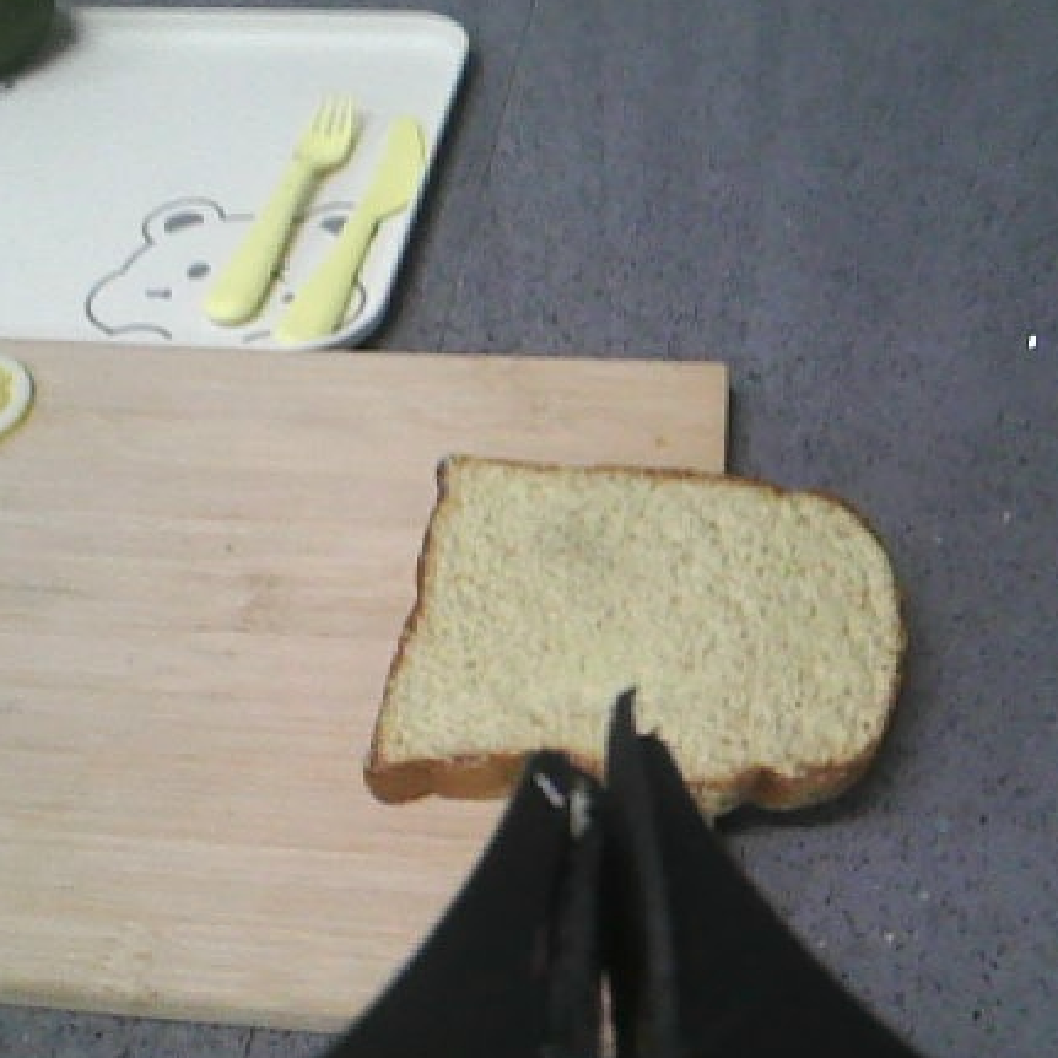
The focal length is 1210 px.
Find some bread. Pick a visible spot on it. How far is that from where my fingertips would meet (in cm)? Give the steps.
Where the fingertips would meet: at (607, 841), depth: about 11.7 cm
Bread: at (722, 597), depth: about 34.5 cm
Ahead = object depth - fingertip depth = 34.5 - 11.7 = 22.8 cm
Right of the fingertips: about 3.9 cm
Down from the fingertips: about -0.7 cm
Total distance = sqrt(ahead^2 + right^2 + down^2) = sqrt(22.8^2 + 3.9^2 + (-0.7)^2) = 23.1 cm
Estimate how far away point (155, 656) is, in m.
0.364
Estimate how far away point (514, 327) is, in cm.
47.9
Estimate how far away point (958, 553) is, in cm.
39.3
